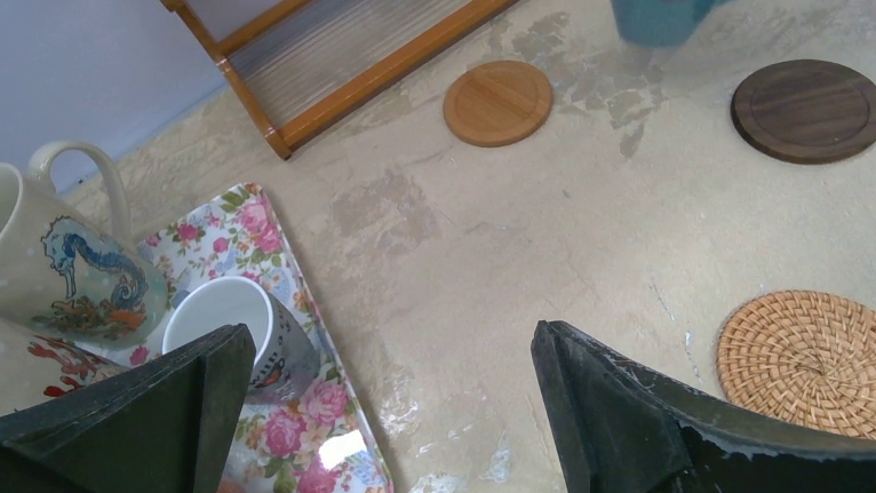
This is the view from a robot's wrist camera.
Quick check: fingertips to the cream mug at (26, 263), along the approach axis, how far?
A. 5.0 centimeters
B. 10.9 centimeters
B. 10.9 centimeters
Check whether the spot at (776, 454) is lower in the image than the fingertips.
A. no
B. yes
B. yes
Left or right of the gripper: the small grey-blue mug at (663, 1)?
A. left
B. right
B. right
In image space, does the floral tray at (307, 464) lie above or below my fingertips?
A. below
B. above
A. below
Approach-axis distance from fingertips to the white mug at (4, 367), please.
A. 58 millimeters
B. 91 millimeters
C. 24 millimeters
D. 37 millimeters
D. 37 millimeters
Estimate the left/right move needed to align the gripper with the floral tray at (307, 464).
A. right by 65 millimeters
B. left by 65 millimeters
B. left by 65 millimeters
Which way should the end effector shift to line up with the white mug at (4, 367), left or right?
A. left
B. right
A. left
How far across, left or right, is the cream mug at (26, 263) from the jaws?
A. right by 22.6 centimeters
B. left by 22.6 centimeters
B. left by 22.6 centimeters
